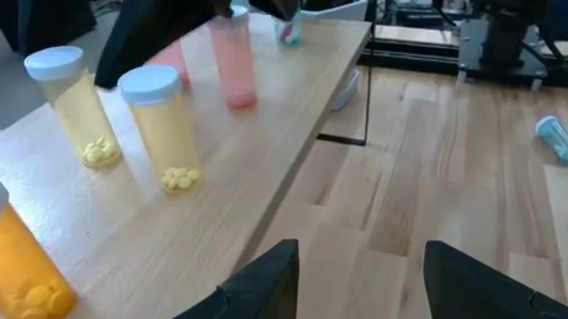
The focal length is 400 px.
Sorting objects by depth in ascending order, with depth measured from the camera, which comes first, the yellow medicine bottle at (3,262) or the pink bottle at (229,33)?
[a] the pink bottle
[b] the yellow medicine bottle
b
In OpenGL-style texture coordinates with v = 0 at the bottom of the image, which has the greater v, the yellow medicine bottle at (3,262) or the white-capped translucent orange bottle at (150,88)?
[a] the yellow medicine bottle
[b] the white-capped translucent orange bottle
b
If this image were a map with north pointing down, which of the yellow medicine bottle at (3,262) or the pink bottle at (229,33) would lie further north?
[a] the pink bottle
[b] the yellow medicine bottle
b
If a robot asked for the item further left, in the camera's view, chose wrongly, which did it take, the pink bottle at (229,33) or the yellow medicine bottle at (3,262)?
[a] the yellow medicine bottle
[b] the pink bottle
b
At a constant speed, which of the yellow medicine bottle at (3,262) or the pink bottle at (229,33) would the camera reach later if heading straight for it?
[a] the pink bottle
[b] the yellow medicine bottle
a
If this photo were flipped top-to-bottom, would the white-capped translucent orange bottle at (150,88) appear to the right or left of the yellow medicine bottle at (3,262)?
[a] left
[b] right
b
